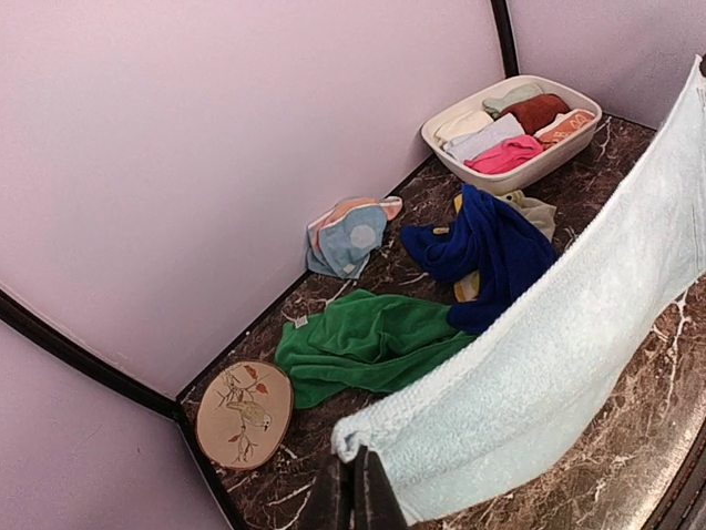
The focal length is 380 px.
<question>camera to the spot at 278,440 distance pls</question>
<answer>52.5 centimeters.</answer>
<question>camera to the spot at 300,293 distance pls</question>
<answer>72.8 centimeters.</answer>
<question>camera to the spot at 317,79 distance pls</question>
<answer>61.0 centimeters.</answer>
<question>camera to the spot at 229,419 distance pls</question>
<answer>59.4 centimeters.</answer>
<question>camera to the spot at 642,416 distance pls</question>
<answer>37.2 centimeters.</answer>
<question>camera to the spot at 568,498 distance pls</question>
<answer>35.6 centimeters.</answer>
